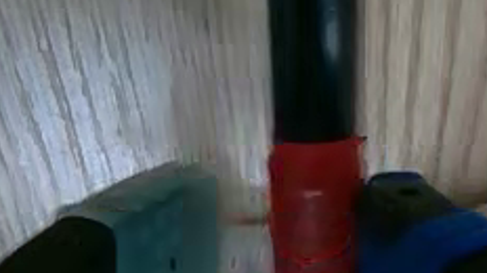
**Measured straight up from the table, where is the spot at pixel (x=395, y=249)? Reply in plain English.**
Measured up from the table, the spot at pixel (x=395, y=249) is at 0.046 metres.

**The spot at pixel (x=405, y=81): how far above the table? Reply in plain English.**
Relative to the table, the height of the spot at pixel (x=405, y=81) is 0.000 metres.

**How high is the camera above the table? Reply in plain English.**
The camera is 0.113 metres above the table.

